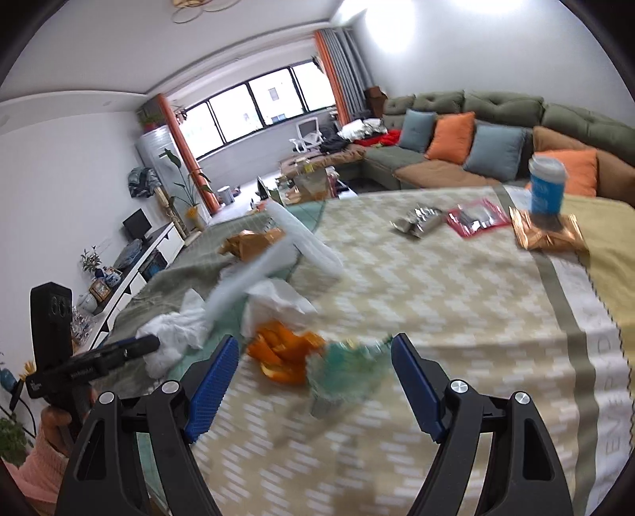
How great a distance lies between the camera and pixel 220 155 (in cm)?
424.9

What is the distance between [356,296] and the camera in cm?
22.1

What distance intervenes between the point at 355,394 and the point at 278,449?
0.064 meters

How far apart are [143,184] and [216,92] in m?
2.670

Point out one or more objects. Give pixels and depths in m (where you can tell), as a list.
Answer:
- blurred clear bag (345, 364)
- blue paper cup (547, 186)
- gold packet (547, 235)
- tissue (171, 333): 0.223 m
- orange peel (281, 353): 0.176 m
- red packet (478, 217): 0.245 m

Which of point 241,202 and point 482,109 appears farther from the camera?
point 241,202

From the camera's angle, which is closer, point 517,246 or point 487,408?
point 487,408

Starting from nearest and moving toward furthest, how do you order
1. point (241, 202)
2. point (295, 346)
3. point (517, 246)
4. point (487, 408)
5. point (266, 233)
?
point (487, 408) < point (295, 346) < point (517, 246) < point (266, 233) < point (241, 202)

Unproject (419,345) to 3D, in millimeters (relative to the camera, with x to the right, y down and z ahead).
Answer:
(75, 51, 157)

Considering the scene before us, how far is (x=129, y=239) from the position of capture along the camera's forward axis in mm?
2180

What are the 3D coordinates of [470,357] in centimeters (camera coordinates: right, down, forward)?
(10.7, 5.7, 13.5)

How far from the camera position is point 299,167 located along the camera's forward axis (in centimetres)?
177.9

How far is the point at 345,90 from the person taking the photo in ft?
9.256

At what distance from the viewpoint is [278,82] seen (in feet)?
12.135

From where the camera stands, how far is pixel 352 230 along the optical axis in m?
0.313

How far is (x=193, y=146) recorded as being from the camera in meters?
4.075

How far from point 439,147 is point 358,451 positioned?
1.877 meters

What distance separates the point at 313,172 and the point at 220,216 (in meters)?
2.674
